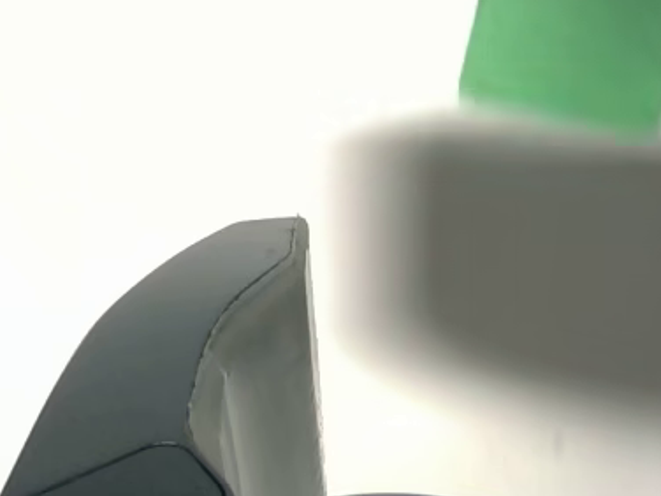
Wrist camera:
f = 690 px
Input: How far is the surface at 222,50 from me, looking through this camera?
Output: Somewhere near 0.194 meters.
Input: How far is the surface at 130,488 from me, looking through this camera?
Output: Somewhere near 0.069 meters.
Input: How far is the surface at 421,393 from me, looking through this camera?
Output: Somewhere near 0.237 meters.
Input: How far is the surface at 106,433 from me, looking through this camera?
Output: Somewhere near 0.075 meters.
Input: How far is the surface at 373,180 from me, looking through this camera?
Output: Somewhere near 0.202 meters.
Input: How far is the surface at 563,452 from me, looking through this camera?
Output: Somewhere near 0.234 meters.
